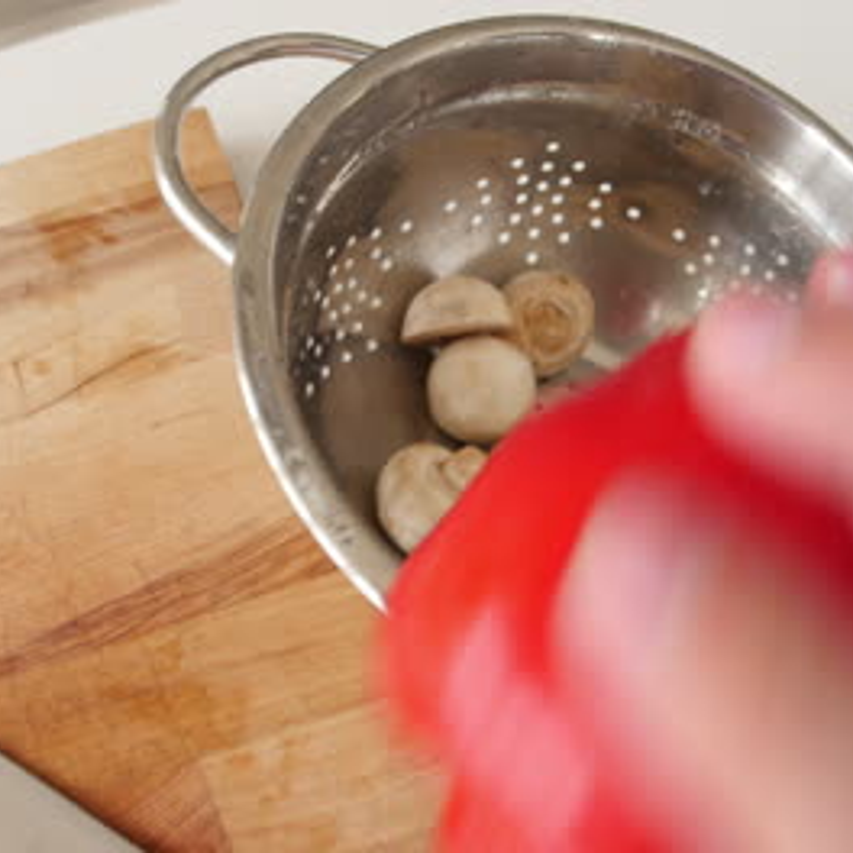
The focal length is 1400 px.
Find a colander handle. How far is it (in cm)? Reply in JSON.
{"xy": [185, 98], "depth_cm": 47.8}
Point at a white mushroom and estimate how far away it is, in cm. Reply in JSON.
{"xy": [457, 311], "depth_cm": 53.1}
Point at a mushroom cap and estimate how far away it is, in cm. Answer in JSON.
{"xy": [479, 389], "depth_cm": 52.5}
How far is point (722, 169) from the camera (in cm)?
53.1
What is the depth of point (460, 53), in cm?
48.9
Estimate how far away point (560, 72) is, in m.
0.513
